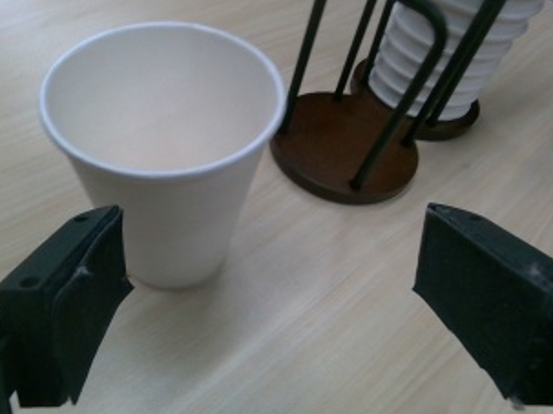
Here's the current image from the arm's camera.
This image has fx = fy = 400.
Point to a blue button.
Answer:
There isn't a blue button in this view.
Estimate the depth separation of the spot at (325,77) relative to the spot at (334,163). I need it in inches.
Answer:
Around 3.2 inches.
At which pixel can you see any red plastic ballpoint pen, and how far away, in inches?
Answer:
I can't see the red plastic ballpoint pen here.
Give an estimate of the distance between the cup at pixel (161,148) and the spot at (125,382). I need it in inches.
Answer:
Around 4.4 inches.
